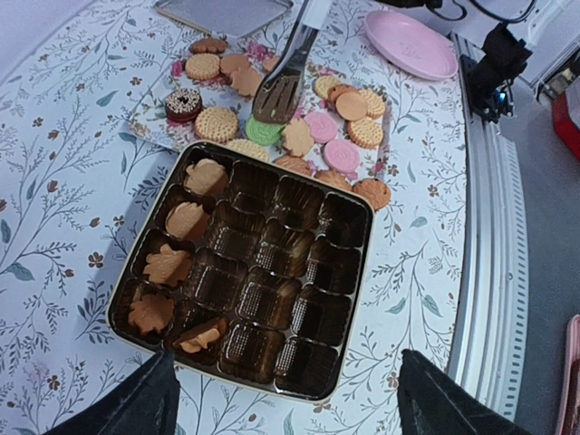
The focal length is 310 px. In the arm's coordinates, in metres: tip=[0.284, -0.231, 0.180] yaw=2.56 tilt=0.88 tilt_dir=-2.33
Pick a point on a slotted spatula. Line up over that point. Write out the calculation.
Slotted spatula: pixel (276, 98)
Where the gripper would land: (246, 352)
Gap right in the image ≈ 0.012 m
Gap up in the image ≈ 0.224 m
Image right, in the arm's axes = (cos(yaw), sin(yaw)) = (cos(2.56), sin(2.56)) = (-0.836, 0.549)
Image up, in the arm's axes = (-sin(yaw), cos(yaw)) = (-0.549, -0.836)
Move = gap right * image right + gap up * image up = 0.012 * (-0.836, 0.549) + 0.224 * (-0.549, -0.836) = (-0.133, -0.181) m
Target = tip + move = (0.284, -0.231) + (-0.133, -0.181) = (0.151, -0.412) m
Length of the move = sqrt((-0.133)^2 + (-0.181)^2) = 0.225 m
Already lined up (within 0.02 m)? 0.225 >= 0.02, so no
